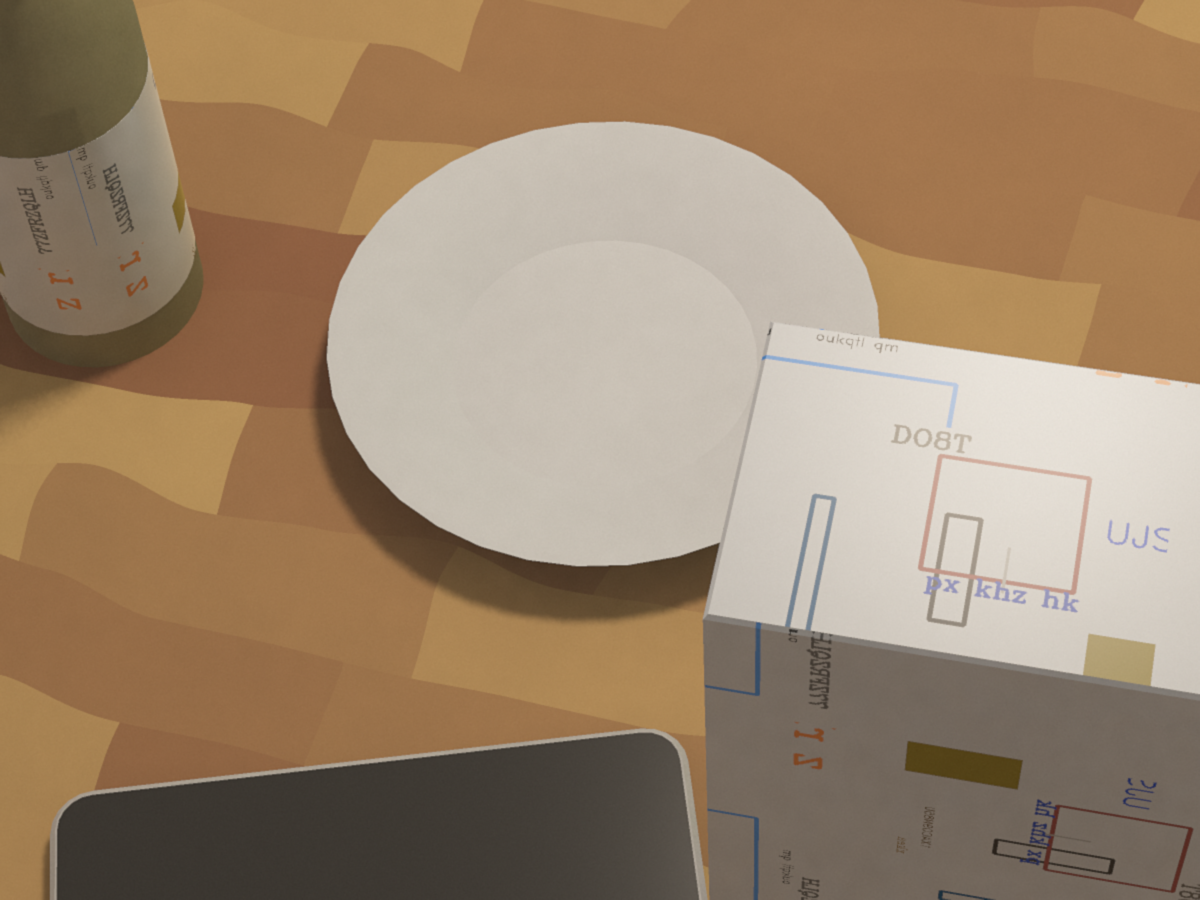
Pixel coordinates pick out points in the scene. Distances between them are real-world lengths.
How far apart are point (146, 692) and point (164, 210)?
0.130m

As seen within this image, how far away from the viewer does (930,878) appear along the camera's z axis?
0.537 metres

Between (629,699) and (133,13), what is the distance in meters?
0.214

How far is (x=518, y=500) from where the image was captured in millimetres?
734

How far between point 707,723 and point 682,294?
28.8 centimetres

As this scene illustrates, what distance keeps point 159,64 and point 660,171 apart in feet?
0.529

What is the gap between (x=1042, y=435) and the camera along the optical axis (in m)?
0.493

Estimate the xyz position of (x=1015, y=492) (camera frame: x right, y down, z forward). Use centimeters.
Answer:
(7.2, 0.7, 48.6)

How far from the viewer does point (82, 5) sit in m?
0.689

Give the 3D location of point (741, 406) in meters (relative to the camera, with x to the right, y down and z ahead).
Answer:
(0.038, -0.012, 0.756)

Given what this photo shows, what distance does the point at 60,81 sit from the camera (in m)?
0.690

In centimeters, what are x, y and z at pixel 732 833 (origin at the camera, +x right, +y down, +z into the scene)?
(2.5, 7.4, 54.0)

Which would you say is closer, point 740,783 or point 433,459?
point 740,783

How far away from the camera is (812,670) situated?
482 mm

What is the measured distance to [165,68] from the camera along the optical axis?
0.840 meters

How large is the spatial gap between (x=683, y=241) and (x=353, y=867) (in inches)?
8.25

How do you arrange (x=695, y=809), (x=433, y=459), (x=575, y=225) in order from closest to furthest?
(x=695, y=809) < (x=433, y=459) < (x=575, y=225)

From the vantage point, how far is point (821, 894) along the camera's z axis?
553mm

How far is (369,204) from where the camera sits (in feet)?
2.647

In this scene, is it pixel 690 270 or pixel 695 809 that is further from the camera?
pixel 690 270

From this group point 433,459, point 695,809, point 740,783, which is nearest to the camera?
point 740,783

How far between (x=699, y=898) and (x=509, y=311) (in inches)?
7.37

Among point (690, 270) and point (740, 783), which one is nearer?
point (740, 783)
